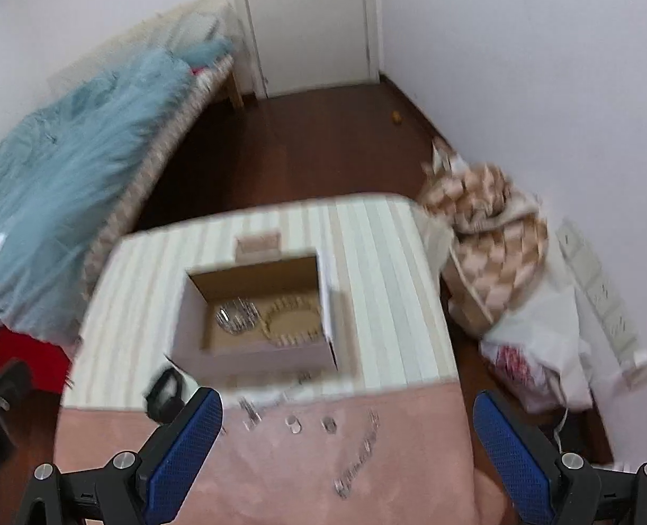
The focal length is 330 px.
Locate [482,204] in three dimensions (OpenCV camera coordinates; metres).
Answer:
(0.409, -0.162, 0.775)

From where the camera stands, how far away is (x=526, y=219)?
2.304ft

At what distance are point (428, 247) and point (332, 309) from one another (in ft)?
0.801

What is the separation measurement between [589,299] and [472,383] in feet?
1.248

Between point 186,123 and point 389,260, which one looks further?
point 186,123

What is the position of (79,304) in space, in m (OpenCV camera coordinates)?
(-0.484, 0.065, 0.510)

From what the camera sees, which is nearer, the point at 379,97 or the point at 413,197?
the point at 413,197

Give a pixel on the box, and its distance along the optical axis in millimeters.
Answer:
[254, 359], 328 millimeters

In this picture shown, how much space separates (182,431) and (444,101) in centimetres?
157.8

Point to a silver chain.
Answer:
[356, 462]

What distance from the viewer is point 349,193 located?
131.8 cm

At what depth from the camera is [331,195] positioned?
1320 millimetres

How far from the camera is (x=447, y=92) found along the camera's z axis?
1.236 m

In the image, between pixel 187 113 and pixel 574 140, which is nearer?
pixel 574 140

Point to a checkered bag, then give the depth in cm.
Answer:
(493, 222), 76.4 cm

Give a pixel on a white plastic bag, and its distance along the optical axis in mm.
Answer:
(535, 359), 556 mm

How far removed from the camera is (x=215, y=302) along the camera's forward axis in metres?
0.439

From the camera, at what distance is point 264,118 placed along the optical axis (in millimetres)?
1987

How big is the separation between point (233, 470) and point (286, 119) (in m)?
1.983

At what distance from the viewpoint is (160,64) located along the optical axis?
125.5 cm

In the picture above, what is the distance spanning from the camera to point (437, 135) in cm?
148.4
